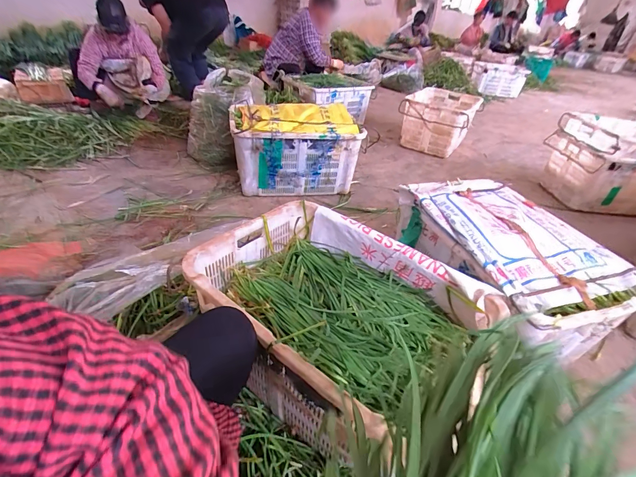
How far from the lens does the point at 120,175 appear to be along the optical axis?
173.0 cm

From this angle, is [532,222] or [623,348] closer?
[532,222]

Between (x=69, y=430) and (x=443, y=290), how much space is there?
81.3 cm

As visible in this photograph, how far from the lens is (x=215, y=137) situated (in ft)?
5.86

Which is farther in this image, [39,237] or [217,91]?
[217,91]

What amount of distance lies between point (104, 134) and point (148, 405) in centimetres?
213.5

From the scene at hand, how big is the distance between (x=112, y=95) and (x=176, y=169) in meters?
0.67

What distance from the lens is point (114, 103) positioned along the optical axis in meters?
2.02

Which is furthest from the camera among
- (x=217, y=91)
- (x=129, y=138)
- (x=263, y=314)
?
(x=129, y=138)

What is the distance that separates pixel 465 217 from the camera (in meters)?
1.03

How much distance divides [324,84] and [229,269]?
2135 mm

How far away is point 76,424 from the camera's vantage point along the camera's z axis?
0.635 feet

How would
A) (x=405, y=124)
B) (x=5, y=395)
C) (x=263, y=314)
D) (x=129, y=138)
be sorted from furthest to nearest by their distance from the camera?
(x=405, y=124), (x=129, y=138), (x=263, y=314), (x=5, y=395)

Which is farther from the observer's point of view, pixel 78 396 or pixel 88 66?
pixel 88 66

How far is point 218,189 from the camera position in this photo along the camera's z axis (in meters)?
1.71

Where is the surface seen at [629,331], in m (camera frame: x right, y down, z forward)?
(1.139, 0.340, 1.200)

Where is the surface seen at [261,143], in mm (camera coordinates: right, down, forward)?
(-259, -436, 1501)

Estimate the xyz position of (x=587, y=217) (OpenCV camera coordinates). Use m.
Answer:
(1.663, -0.129, 2.024)

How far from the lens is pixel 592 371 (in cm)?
113.1

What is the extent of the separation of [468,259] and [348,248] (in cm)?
33.8

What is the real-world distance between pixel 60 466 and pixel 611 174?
257.6 centimetres

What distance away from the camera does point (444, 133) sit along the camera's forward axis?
2.56 m

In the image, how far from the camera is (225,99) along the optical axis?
177.5cm
